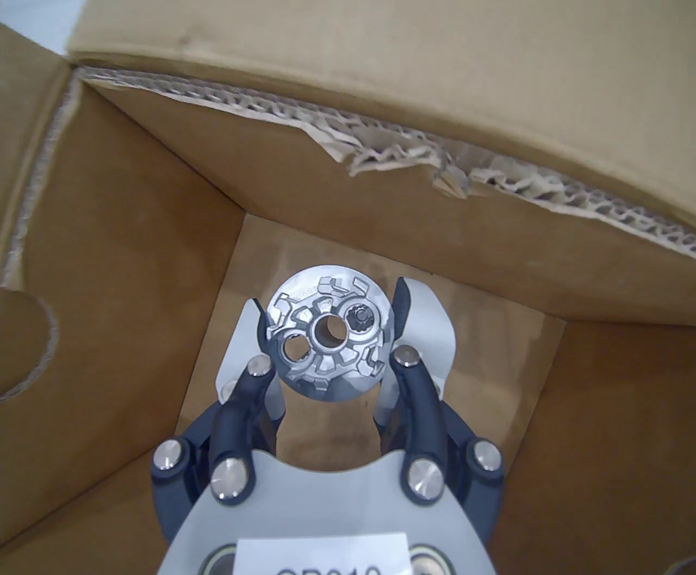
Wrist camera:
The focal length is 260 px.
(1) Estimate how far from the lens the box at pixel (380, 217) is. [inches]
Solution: ~5.4in
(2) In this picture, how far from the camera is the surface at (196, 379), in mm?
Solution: ~242mm
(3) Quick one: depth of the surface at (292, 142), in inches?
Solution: ~3.6in
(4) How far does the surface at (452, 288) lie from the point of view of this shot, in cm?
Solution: ~21.9cm
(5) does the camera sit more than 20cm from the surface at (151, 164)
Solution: Nope
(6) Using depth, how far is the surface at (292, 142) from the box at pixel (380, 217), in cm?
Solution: ~6.0cm
